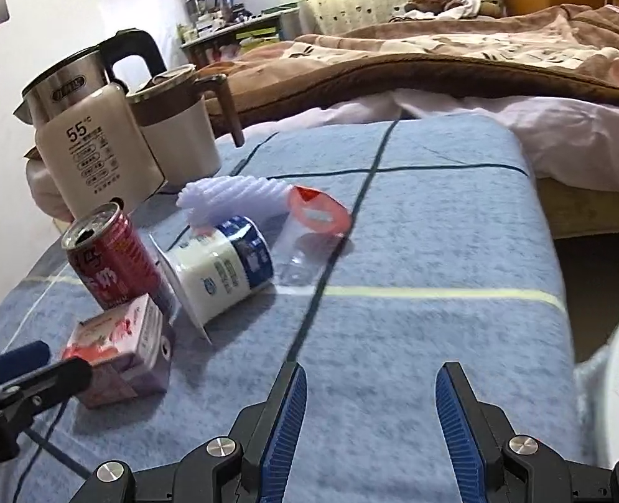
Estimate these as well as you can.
Input: Report the point-to-point distance between the surface at (x=451, y=124) and the surface at (x=494, y=276).
Output: 24.1cm.
Input: What's the z-distance of the surface at (x=605, y=475) from the camera?
Output: 5.6cm.
Input: Depth of the surface at (x=423, y=457) from the viewer?
Output: 13.6cm.
Input: is the surface at (x=314, y=20) nearer to camera compared to the surface at (x=451, y=124)
Output: Nope.
Input: Distance of the surface at (x=457, y=157) from the lens?
Output: 32.2cm.
Input: How far from the camera would you say the surface at (x=494, y=276) is?
Output: 20.0cm.
Input: Roughly how far is the surface at (x=605, y=475) from the surface at (x=457, y=157) in the actual scene?
Output: 30.8cm.
